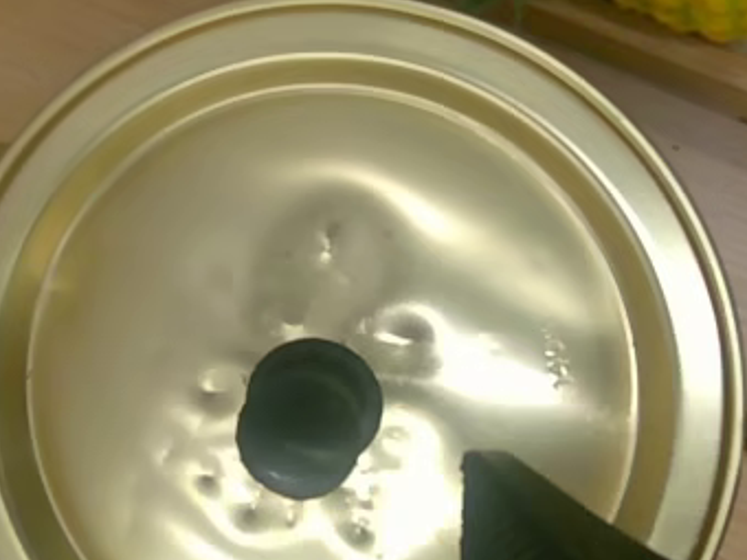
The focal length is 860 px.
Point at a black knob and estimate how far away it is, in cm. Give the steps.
Pixel: (310, 418)
Endpoints: (249, 379), (360, 453)
Apparent size = √((360 - 249)² + (453 - 379)²) = 133 px
Physical size ≈ 2.5 cm
Distance from the camera = focal length × physical size / apparent size = 860 × 2.5 / 133 = 16.2 cm
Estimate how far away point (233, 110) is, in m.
0.182
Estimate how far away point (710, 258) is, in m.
0.170
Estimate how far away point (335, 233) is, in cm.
17.9
